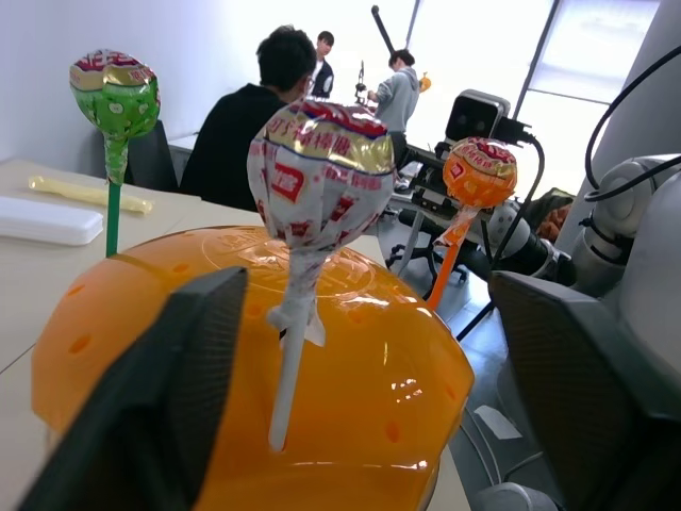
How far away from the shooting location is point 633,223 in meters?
0.394

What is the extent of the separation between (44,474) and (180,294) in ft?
0.112

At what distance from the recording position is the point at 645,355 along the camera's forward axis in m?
0.065

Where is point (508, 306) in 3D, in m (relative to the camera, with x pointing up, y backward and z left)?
(-0.011, -0.096, -0.038)

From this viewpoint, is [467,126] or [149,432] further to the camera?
[467,126]

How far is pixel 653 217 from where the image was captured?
35.3cm

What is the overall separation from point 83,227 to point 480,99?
20.06 inches

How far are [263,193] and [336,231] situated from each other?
0.019m

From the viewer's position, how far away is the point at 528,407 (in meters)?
0.085

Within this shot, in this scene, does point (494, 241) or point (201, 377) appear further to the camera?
point (494, 241)

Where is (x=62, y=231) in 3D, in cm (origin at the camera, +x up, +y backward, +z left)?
(3.3, -54.3, 36.2)

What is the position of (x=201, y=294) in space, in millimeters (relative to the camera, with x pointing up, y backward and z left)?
(-7, -77, 25)

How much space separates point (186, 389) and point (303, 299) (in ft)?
0.129

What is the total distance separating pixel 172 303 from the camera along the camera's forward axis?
0.075 metres

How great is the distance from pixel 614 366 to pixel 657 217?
368mm

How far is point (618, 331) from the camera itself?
0.225 feet

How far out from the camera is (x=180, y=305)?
0.074 meters

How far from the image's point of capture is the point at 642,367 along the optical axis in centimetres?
6.3

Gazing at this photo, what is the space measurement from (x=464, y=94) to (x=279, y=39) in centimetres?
78.5

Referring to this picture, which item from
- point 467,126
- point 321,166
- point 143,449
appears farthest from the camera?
point 467,126

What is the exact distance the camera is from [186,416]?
65 mm

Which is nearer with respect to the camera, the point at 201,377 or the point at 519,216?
the point at 201,377

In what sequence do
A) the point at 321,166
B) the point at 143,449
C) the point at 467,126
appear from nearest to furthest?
the point at 143,449 → the point at 321,166 → the point at 467,126
